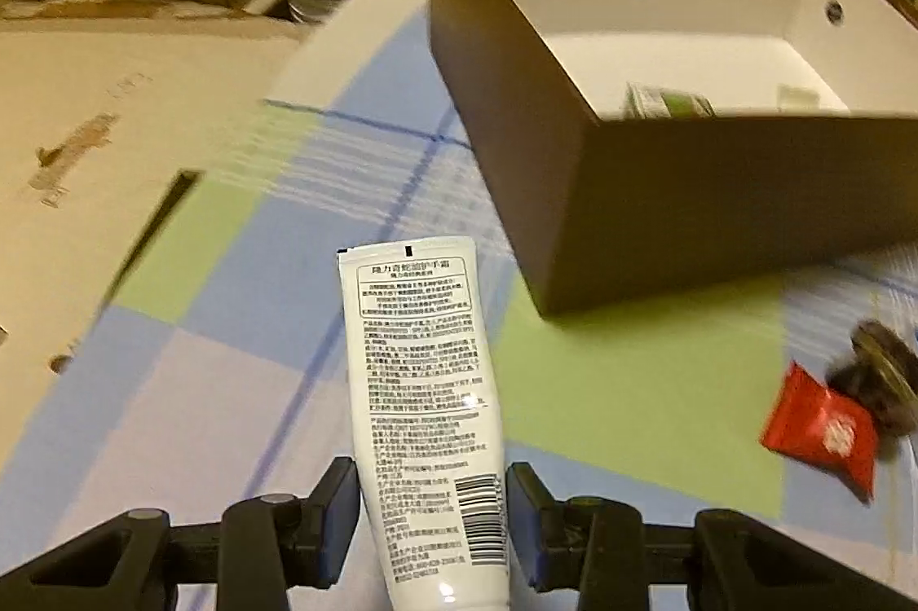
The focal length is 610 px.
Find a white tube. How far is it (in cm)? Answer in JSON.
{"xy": [423, 413], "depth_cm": 15.9}
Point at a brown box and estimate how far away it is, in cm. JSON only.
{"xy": [760, 201], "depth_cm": 24.1}
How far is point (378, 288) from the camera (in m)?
0.173
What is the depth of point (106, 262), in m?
0.645
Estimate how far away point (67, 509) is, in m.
0.222
